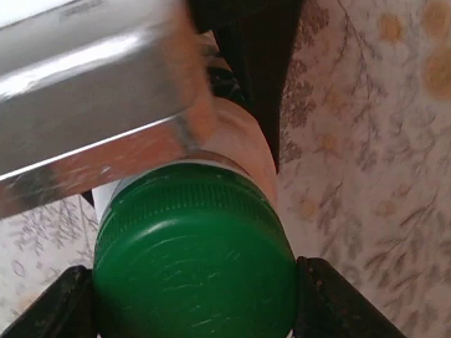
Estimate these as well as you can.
If the metal block at (32, 114) is going to bump into the green cap at (194, 288) by moving sideways, it has to move which way in the picture, right or left?
A: right B: left
=> A
Knock the metal block at (32, 114) into the green cap at (194, 288): which way does the green cap at (194, 288) go on camera, left or right?
A: right B: left
=> A
